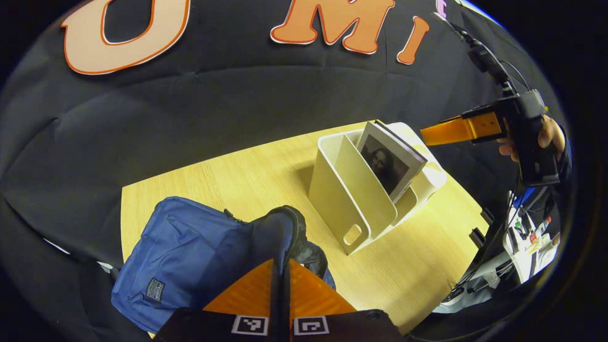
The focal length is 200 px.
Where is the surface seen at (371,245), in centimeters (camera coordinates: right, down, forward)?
(17.1, 20.1, 43.8)

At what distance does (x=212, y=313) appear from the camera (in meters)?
0.06

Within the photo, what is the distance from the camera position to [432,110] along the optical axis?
1.12 m

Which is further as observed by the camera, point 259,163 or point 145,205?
point 259,163

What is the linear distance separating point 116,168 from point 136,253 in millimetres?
296

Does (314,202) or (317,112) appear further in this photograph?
(317,112)

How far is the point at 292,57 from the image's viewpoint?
39.9 cm

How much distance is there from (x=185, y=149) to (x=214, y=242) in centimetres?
31.3

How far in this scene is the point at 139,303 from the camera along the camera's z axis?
6.26 inches

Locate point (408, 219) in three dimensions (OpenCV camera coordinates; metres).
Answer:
(0.313, 0.154, 0.512)

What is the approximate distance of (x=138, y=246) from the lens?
0.755 feet

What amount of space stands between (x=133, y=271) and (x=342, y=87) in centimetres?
74.6

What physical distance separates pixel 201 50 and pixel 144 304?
52.1 centimetres

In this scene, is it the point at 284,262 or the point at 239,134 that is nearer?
the point at 284,262

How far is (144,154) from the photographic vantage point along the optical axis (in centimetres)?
38.4

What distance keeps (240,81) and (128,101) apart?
0.834 ft

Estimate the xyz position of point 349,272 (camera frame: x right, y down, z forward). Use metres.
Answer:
(0.110, 0.251, 0.379)

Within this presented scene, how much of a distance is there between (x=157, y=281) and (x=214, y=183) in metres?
0.34

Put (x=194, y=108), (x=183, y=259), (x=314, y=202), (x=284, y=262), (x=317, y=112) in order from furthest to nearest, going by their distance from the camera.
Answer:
(x=317, y=112) → (x=314, y=202) → (x=194, y=108) → (x=183, y=259) → (x=284, y=262)

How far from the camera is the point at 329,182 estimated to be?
401 mm

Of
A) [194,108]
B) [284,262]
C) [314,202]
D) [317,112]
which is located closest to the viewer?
[284,262]

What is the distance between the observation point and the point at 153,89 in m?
0.28

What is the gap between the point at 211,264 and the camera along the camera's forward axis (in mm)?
269
